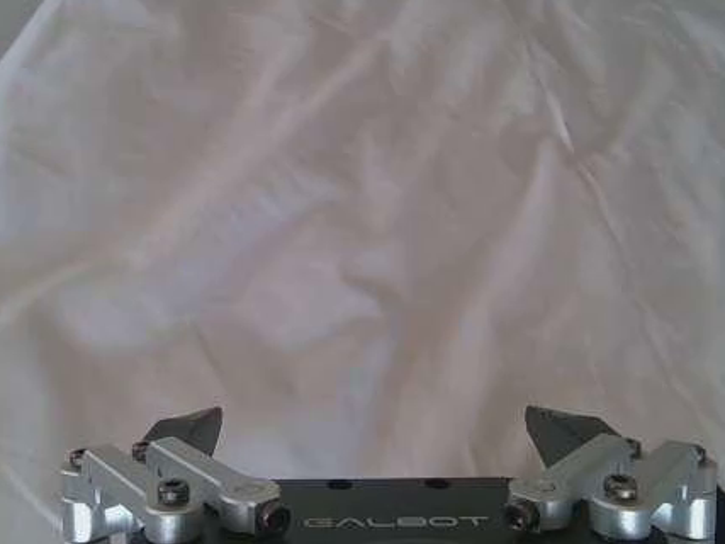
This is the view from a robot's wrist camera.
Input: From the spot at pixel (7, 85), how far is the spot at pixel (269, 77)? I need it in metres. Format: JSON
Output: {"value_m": 0.203}
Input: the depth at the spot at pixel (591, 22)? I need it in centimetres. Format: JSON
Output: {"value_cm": 92.4}
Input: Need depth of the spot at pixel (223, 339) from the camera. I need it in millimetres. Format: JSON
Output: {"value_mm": 338}
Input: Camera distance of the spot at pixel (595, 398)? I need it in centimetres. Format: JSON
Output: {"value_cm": 39.6}
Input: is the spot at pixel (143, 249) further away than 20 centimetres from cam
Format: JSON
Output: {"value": true}
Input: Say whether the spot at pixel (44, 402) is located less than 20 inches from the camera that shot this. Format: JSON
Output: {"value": true}
